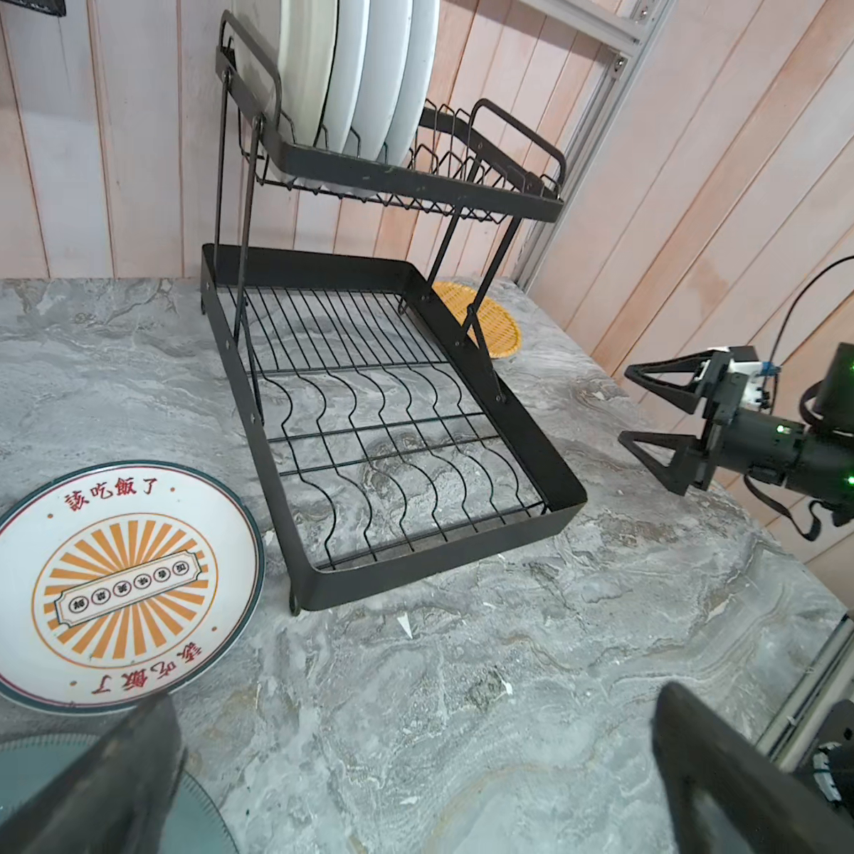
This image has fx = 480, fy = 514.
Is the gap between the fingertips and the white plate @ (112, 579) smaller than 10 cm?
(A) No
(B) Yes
A
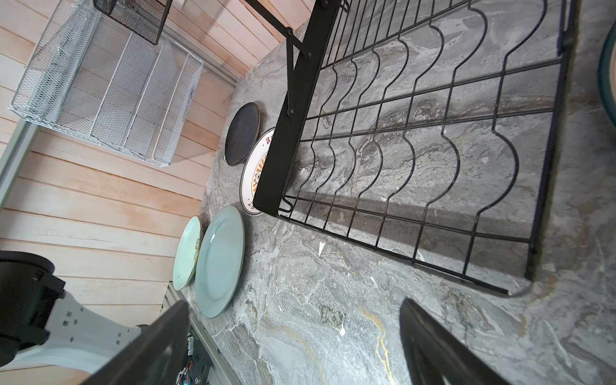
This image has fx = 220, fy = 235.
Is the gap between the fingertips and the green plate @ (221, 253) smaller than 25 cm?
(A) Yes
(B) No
B
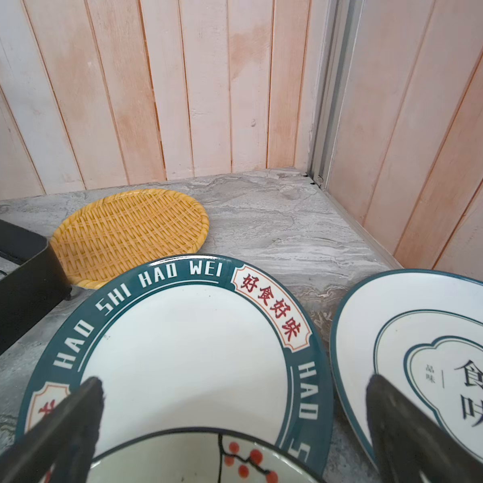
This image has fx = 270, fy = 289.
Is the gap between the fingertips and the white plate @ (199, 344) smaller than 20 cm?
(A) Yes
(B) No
A
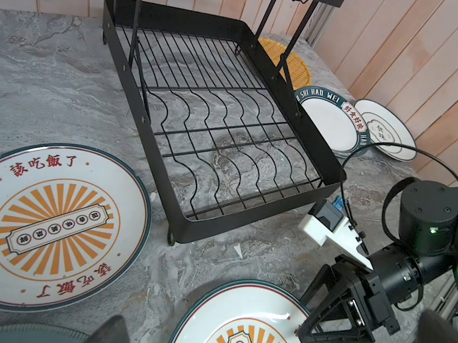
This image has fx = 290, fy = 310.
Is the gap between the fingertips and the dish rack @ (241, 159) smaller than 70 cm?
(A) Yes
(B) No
A
